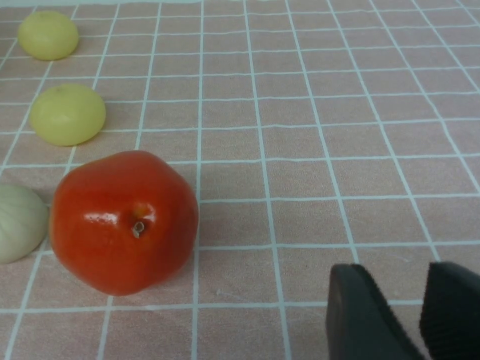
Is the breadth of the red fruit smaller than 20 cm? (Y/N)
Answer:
Y
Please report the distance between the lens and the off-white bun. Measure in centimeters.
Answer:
26.5 cm
